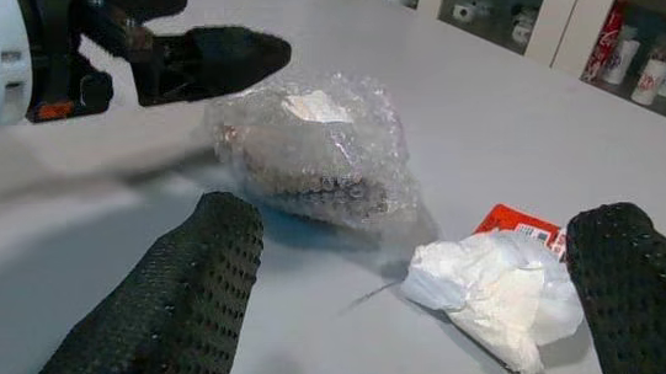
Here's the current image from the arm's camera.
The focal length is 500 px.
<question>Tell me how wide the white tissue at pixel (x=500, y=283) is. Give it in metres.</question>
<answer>Around 0.065 m</answer>
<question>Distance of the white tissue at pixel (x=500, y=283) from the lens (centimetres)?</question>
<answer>Around 20.3 cm</answer>
